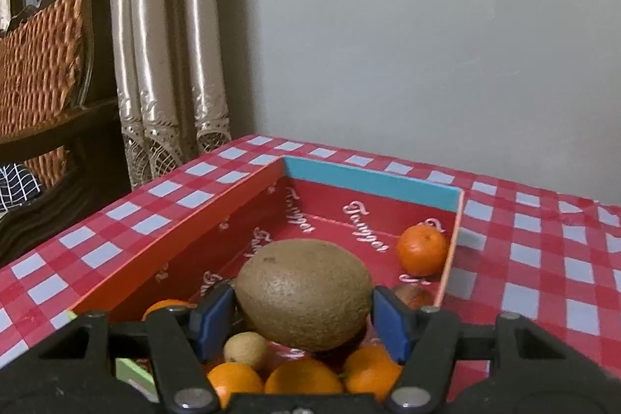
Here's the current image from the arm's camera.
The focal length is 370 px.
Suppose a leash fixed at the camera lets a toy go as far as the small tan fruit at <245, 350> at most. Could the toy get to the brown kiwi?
yes
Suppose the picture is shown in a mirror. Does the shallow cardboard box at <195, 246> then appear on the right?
yes
